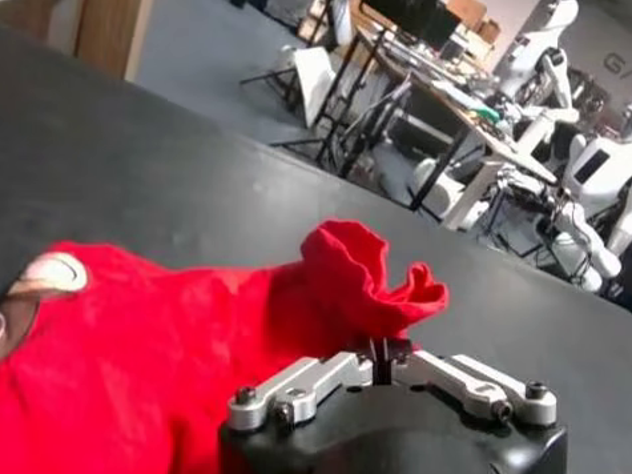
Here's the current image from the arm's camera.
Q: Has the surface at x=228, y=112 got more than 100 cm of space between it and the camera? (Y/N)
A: Y
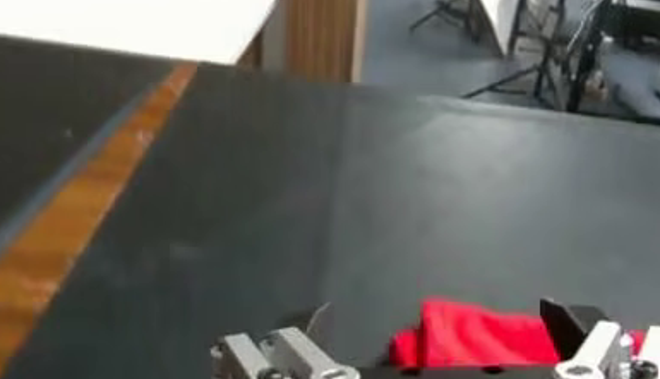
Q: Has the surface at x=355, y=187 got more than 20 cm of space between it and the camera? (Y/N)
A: Y
